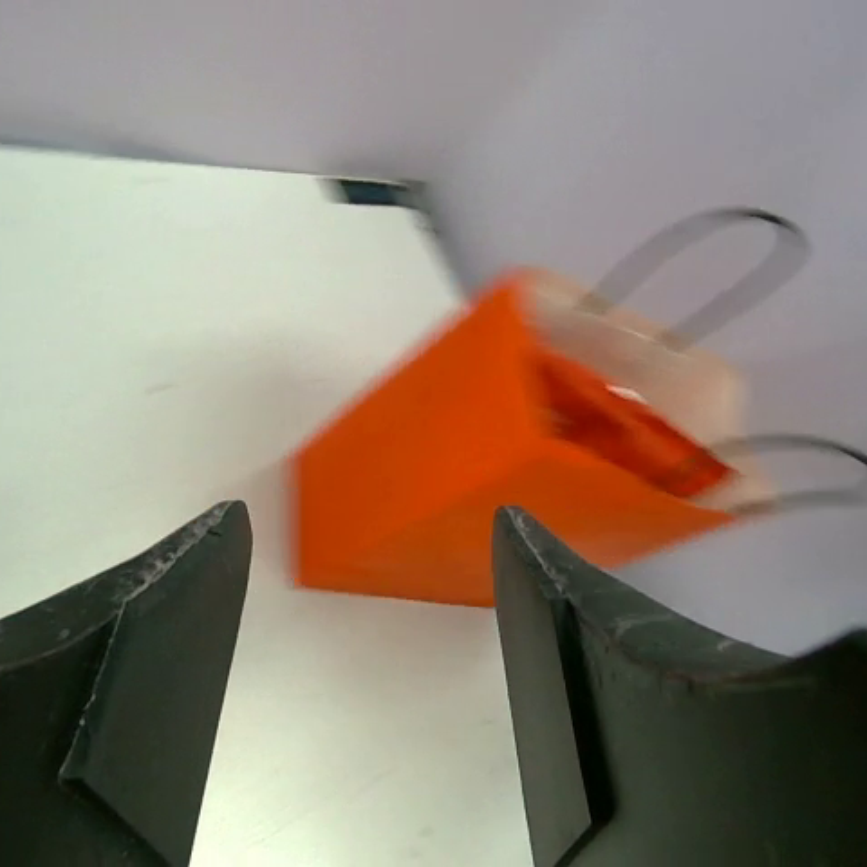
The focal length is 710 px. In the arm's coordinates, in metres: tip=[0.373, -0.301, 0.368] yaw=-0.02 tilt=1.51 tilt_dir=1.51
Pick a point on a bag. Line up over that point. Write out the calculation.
Bag: at (573, 410)
Spot straight below the gripper: (15, 770)
Gap right in the picture: about 0.199 m
Gap up in the picture: about 0.176 m
Picture right, in the arm's axes = (cos(yaw), sin(yaw)) = (cos(-0.02), sin(-0.02)) = (1.000, -0.020)
Picture up, in the arm's axes = (-sin(yaw), cos(yaw)) = (0.020, 1.000)
Move = gap right * picture right + gap up * picture up = 0.199 * (1.000, -0.020) + 0.176 * (0.020, 1.000) = (0.203, 0.172) m
Target = tip + move = (0.373, -0.301) + (0.203, 0.172) = (0.576, -0.129) m
Distance to move = sqrt(0.203^2 + 0.172^2) = 0.266 m
Already lined up (within 0.02 m)? 0.266 >= 0.02, so no
